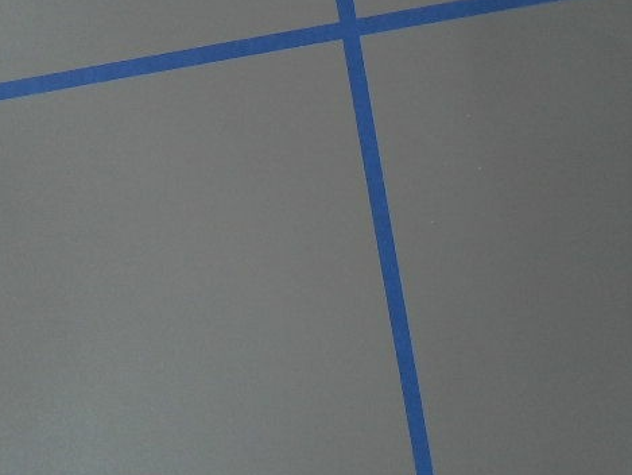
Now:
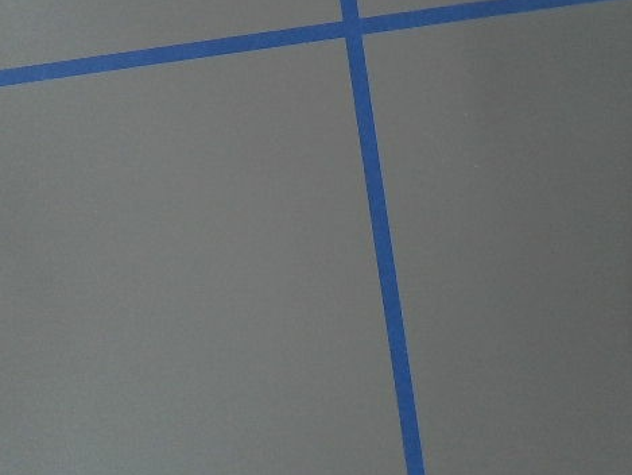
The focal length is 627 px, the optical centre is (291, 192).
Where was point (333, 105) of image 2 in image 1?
[332, 110]
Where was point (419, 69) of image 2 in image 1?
[419, 69]
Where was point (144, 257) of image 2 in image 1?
[147, 269]
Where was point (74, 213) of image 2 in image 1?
[74, 228]
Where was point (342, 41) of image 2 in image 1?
[340, 42]
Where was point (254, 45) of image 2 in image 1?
[248, 50]
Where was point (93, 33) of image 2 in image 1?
[82, 42]
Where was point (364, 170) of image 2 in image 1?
[365, 175]
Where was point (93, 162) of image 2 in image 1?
[90, 176]
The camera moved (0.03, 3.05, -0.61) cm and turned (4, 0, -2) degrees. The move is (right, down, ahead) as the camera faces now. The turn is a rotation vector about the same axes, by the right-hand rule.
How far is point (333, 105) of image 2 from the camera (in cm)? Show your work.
Match in image 1: (332, 110)
Lens distortion: small
Without the rotation = (332, 110) rotated by (-4, 0, 2) degrees = (334, 156)
Shift in y = 156 - 105 = 51 px
Pixels from centre = 156 - 192 = -36 px
Depth = (focal length × move down - pixels from centre × move ahead) / shift = (627 × 3.05 - (-36) × (-0.61)) / 51 = (1912.35 - 21.96) / 51 = 1890.39 / 51 = 37.1 cm
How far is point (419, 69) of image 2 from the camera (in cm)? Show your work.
Match in image 1: (419, 69)
Lens distortion: small
Without the rotation = (419, 69) rotated by (-4, 0, 2) degrees = (421, 118)
Shift in y = 118 - 69 = 49 px
Pixels from centre = 118 - 192 = -74 px
Depth = (focal length × move down - pixels from centre × move ahead) / shift = (627 × 3.05 - (-74) × (-0.61)) / 49 = (1912.35 - 45.14) / 49 = 1867.21 / 49 = 38.1 cm
